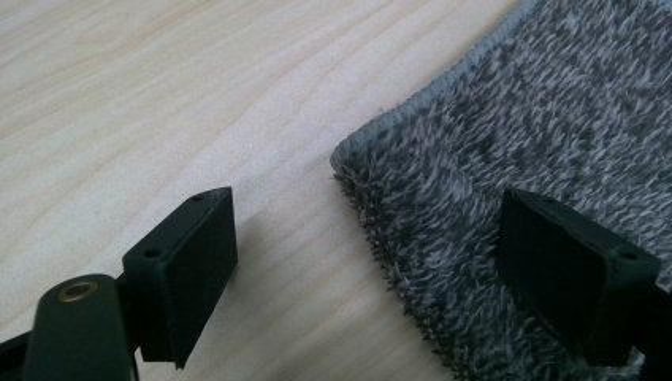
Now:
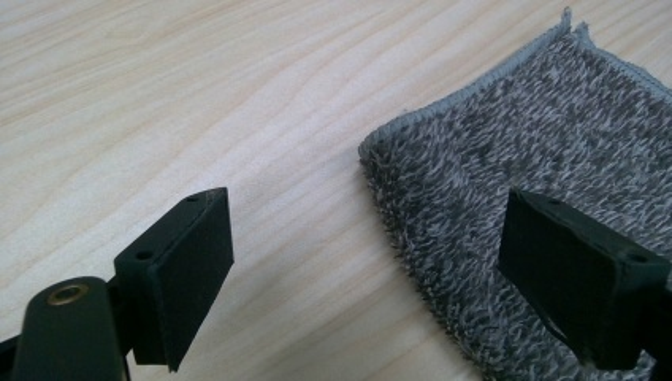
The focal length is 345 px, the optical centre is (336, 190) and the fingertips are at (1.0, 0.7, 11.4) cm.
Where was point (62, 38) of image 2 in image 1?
[26, 47]
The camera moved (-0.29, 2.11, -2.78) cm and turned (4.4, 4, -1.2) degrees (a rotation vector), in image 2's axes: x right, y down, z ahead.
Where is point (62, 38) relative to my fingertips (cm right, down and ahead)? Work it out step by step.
Match in image 1: (26, 47)
Lens distortion: small
With the camera's turn undone = (26, 47) rotated by (-4.4, -4, 1.2) degrees = (-7, 62)
Shift in x = -7 − 62 = -69 px
Pixels from centre = -7 − 336 = -343 px
Depth = (focal length × move right − pixels from centre × move ahead) / shift = (345 × (-0.29) − (-343) × (-2.78)) / (-69) = (-100.05 − 953.54) / (-69) = -1053.59 / (-69) = 15.3 cm
Right of the camera ≈ -12.3 cm
Down from the camera ≈ -6.8 cm
Offset = (right, down, depth) − fingertips = (-12.3, -6.8, 15.3) − (1.0, 0.7, 11.4) = (-13.3, -7.5, 3.9) cm
Between the fingers? no
